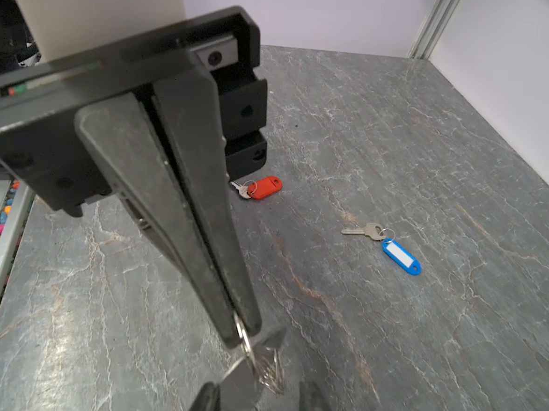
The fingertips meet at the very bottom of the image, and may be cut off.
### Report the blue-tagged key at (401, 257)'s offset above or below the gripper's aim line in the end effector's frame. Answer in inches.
Down 4.1 inches

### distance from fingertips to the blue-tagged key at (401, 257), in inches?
11.8 inches

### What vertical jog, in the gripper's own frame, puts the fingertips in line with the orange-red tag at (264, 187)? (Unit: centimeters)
Down 5.0 centimeters

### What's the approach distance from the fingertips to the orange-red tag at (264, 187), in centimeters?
29.5 centimeters

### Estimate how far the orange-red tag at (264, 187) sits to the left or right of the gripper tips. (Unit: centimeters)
Right 1.2 centimeters

